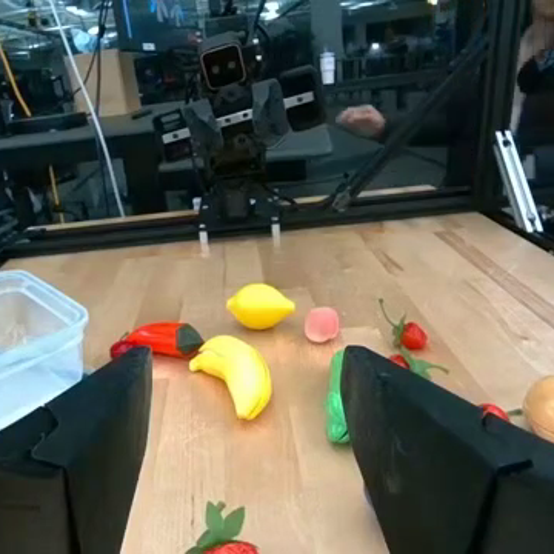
<question>How far in front of the tool tip does the banana at (228, 360) sit along the tool axis, ignoring sideways offset?</question>
<answer>The banana at (228, 360): 24.6 centimetres.</answer>
